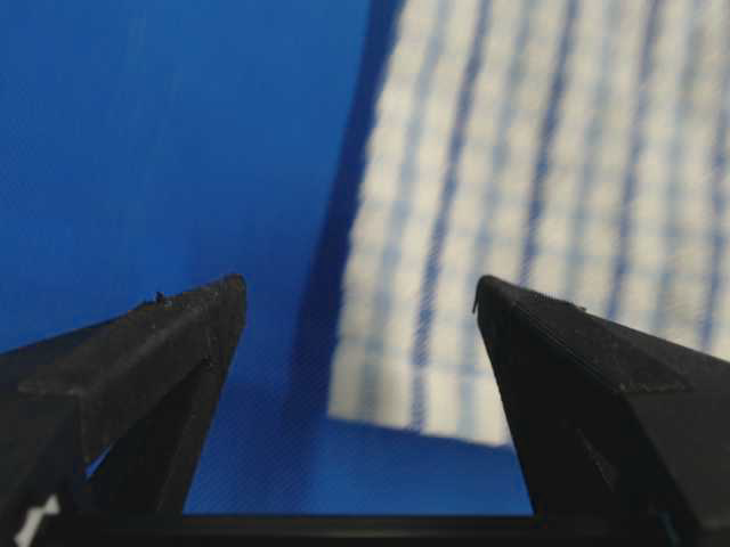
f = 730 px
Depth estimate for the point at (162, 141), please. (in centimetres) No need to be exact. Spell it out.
twenty-one centimetres
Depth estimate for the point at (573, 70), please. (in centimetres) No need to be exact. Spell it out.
twenty-two centimetres
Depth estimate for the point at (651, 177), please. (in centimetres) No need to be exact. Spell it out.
twenty-two centimetres
